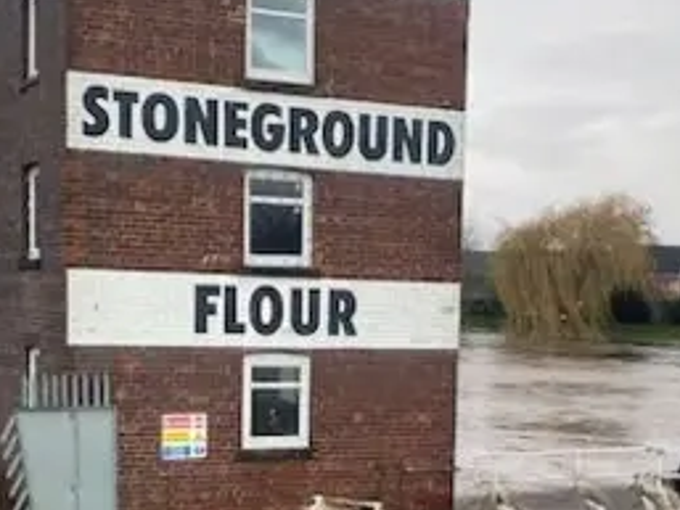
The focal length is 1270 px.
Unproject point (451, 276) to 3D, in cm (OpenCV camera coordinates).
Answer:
(155, 29, 1754)

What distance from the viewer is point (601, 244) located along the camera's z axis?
7366 cm

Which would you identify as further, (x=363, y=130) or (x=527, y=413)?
(x=527, y=413)

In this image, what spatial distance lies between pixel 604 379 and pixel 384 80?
30336mm

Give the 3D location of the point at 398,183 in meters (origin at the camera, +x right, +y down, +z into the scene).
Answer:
(0.80, -0.97, 17.18)

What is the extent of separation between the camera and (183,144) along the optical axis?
15850 millimetres

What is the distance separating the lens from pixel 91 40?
15.4 metres

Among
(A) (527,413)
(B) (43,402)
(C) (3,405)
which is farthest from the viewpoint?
(A) (527,413)

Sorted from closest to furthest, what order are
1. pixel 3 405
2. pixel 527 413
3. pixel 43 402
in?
pixel 43 402 < pixel 3 405 < pixel 527 413

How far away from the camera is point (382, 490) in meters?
16.9

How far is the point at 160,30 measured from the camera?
15.7 m

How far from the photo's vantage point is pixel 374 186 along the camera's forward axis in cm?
1703

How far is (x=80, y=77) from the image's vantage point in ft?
50.2

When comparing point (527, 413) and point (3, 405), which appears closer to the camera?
point (3, 405)

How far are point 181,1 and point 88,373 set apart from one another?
470 cm

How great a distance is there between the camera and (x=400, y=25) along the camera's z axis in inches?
674

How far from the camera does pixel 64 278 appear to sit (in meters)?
15.3

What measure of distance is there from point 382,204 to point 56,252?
4.32 metres

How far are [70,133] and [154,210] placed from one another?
4.45 feet

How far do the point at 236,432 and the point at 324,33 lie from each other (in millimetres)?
5287

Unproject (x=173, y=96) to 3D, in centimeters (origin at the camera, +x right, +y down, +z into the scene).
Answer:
(-203, -195, 1578)

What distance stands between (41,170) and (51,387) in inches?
113

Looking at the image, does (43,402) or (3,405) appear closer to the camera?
(43,402)
